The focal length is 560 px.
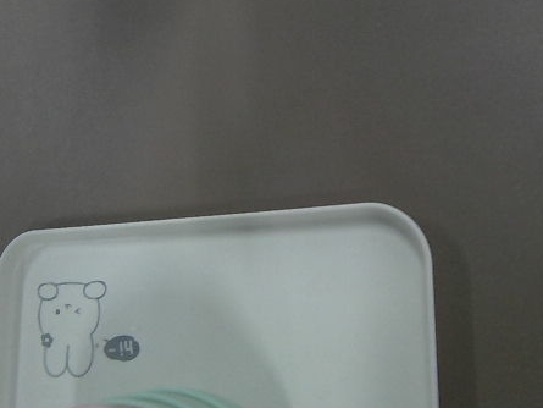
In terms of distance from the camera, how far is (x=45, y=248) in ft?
1.36

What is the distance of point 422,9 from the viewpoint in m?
0.32

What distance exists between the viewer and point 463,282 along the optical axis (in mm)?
290

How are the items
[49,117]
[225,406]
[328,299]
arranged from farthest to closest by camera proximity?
1. [49,117]
2. [328,299]
3. [225,406]

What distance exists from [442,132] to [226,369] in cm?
18.7

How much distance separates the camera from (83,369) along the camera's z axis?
38.5 centimetres

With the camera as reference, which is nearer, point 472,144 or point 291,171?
point 472,144

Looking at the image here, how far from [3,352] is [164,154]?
0.597 ft

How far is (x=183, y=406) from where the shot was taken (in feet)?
0.85

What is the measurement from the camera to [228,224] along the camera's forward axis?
1.147 feet

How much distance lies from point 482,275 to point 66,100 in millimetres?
319

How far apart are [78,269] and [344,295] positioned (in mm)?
193

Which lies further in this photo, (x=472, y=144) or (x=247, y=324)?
(x=247, y=324)

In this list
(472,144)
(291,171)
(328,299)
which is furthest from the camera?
(291,171)

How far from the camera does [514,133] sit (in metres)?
0.29

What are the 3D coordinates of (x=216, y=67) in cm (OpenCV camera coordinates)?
(-3.6, -9.0, 37.7)

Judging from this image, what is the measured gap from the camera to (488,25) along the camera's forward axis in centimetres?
30.4

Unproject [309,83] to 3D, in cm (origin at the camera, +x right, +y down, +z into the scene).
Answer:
(2.3, -7.4, 34.6)

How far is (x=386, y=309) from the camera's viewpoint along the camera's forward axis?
304mm

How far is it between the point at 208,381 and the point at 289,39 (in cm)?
21.7

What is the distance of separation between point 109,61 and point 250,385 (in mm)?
249

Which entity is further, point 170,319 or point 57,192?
point 57,192

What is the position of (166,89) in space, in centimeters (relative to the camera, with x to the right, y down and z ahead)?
(-7.1, -7.8, 39.2)
